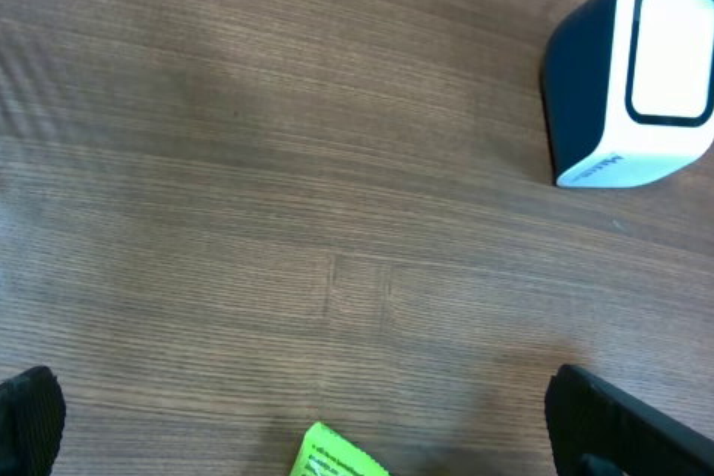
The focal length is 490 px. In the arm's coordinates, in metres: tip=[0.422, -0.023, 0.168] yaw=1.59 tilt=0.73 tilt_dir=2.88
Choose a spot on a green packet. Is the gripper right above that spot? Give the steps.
Green packet: pixel (333, 466)
Where the gripper would land: (224, 358)
Error right in the picture ≈ 0.056 m
Error up in the picture ≈ -0.052 m
Picture right, in the arm's axes = (cos(yaw), sin(yaw)) = (cos(1.59), sin(1.59)) = (-0.019, 1.000)
Picture up, in the arm's axes = (-sin(yaw), cos(yaw)) = (-1.000, -0.019)
Move = error right × picture right + error up × picture up = 0.056 × (-0.019, 1.000) + (-0.052) × (-1.000, -0.019) = (0.051, 0.057) m
Target = tip + move = (0.422, -0.023) + (0.051, 0.057) = (0.473, 0.034) m
Distance to move = √(0.051² + 0.057²) = 0.076 m
Lined up (within 0.02 m)? 0.076 ≥ 0.02, so no
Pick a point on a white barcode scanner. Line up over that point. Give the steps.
White barcode scanner: pixel (633, 62)
Where the gripper would land: (224, 358)
Error right in the picture ≈ 0.227 m
Error up in the picture ≈ 0.174 m
Picture right, in the arm's axes = (cos(yaw), sin(yaw)) = (cos(1.59), sin(1.59)) = (-0.019, 1.000)
Picture up, in the arm's axes = (-sin(yaw), cos(yaw)) = (-1.000, -0.019)
Move = error right × picture right + error up × picture up = 0.227 × (-0.019, 1.000) + 0.174 × (-1.000, -0.019) = (-0.178, 0.224) m
Target = tip + move = (0.422, -0.023) + (-0.178, 0.224) = (0.244, 0.201) m
Distance to move = √((-0.178)² + 0.224²) = 0.286 m
Lined up to begin with (within 0.02 m)? 0.286 ≥ 0.02, so no
